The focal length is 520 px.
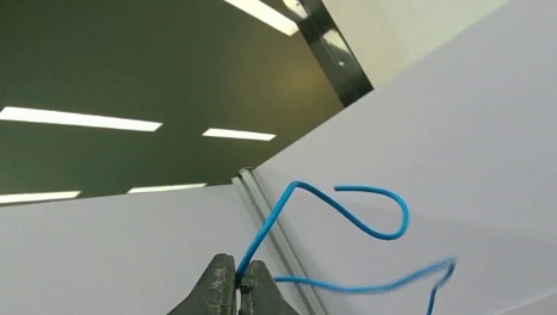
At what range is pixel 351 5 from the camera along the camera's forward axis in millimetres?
872

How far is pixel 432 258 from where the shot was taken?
71.5 centimetres

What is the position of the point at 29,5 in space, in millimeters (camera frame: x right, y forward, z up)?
(-1095, 2250, 666)

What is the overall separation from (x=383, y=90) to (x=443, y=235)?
217 millimetres

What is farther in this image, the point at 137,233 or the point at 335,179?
the point at 335,179

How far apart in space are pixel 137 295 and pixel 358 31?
0.543 m

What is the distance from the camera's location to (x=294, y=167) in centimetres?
81.2

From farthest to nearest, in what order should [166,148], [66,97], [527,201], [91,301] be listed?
[66,97], [166,148], [527,201], [91,301]

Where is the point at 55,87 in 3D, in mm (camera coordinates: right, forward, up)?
(-954, 2174, 298)

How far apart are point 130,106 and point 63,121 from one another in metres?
0.389

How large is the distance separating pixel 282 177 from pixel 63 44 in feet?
5.531

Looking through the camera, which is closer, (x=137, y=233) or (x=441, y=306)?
(x=137, y=233)

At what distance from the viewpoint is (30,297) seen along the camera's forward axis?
1.610 feet

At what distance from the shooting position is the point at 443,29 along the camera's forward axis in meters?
0.791

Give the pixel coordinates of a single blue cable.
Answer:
(352,220)

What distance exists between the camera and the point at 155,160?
1919 millimetres

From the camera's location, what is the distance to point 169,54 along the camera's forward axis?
6.142 feet

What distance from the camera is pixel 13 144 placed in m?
2.306
